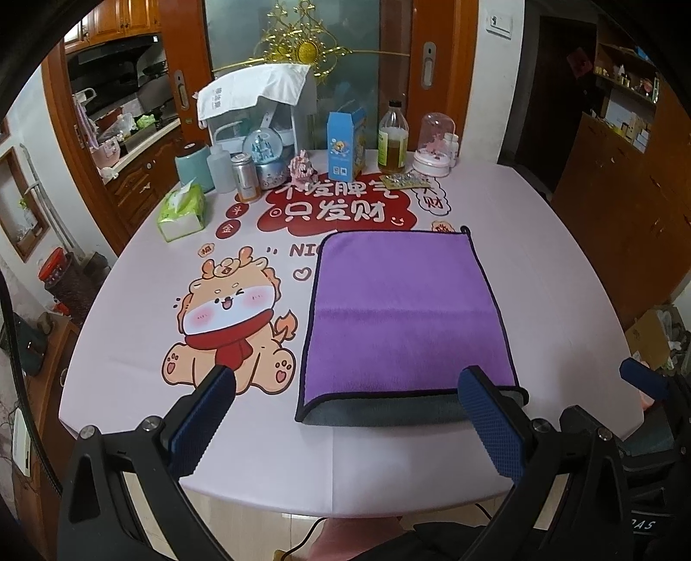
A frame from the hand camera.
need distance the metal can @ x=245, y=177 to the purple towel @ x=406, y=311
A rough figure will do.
44 cm
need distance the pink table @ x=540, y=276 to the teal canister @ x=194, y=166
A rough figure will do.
83 cm
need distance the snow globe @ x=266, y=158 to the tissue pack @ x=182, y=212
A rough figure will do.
23 cm
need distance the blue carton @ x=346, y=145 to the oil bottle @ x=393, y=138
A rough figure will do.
12 cm
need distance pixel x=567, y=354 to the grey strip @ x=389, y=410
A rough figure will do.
33 cm
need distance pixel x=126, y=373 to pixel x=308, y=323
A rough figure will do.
32 cm
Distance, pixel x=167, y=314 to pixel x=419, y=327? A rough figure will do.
41 cm
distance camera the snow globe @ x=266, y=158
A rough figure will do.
56 cm
